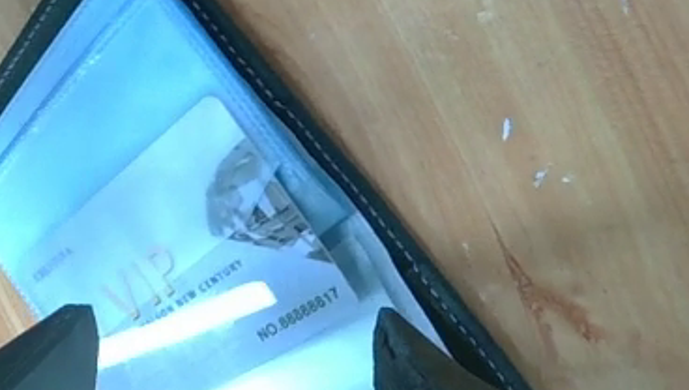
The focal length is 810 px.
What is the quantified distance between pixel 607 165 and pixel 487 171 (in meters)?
0.022

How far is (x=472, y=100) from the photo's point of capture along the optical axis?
0.157 metres

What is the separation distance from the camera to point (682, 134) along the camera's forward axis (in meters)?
0.144

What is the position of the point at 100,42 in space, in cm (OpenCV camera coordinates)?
(-5.4, -3.4, 17.3)

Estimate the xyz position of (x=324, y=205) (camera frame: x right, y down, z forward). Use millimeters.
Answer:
(-4, 2, 166)

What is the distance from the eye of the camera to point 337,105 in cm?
16.9

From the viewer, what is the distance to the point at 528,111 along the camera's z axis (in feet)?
0.504

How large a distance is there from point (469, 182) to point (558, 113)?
22mm

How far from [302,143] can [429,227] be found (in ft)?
0.103

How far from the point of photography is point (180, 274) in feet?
0.599

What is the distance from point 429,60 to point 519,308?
0.052 metres

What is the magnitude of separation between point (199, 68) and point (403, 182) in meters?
0.048

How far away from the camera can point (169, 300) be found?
7.35 inches

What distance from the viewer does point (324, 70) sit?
0.168 metres

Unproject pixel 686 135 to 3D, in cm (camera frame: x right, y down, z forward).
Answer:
(5.8, -1.0, 14.4)

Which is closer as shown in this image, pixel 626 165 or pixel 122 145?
pixel 626 165

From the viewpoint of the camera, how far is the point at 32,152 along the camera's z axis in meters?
0.192

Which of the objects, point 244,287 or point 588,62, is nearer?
point 588,62

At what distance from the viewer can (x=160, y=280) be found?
0.186 m
